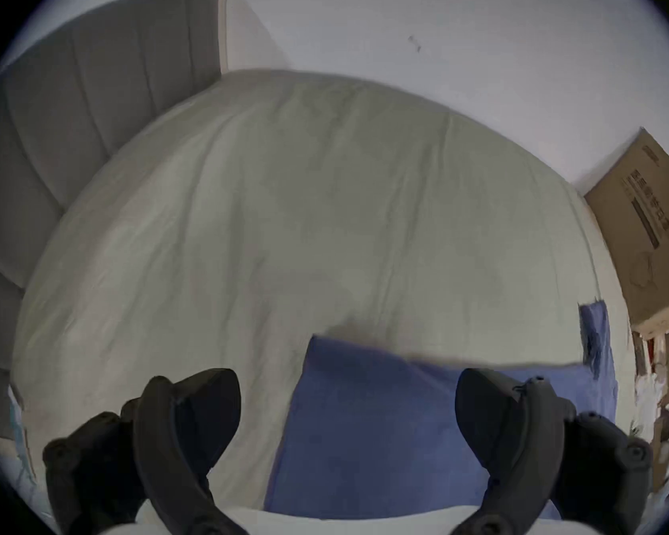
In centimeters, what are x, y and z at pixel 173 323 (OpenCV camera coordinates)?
(-14.3, 4.8, 16.5)

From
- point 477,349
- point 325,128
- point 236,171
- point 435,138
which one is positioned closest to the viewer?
point 477,349

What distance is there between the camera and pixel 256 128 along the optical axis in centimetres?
31.7

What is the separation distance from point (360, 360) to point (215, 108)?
52.5 centimetres

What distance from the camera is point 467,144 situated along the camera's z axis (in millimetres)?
399

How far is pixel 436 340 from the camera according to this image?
0.188 meters

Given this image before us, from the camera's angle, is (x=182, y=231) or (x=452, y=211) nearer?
(x=182, y=231)

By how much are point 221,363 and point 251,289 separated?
0.226 feet

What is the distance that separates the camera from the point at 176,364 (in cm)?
15.0

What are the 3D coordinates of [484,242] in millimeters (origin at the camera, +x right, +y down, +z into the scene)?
(198, -34, 256)

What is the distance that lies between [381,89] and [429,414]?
0.706 metres

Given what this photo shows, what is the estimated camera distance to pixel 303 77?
492 mm

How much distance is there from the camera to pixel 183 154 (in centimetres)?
27.4

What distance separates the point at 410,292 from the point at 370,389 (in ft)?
0.320

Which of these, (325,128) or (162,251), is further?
(325,128)

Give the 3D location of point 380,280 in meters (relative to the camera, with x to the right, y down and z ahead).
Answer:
(0.043, 0.012, 0.211)

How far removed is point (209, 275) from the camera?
0.626 ft

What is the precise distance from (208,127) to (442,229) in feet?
1.363

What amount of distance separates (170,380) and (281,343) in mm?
105

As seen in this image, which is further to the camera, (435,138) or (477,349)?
(435,138)

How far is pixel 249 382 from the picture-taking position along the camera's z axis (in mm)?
155

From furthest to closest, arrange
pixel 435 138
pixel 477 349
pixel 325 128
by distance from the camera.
pixel 435 138 > pixel 325 128 > pixel 477 349

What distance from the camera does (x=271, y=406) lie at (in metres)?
0.148
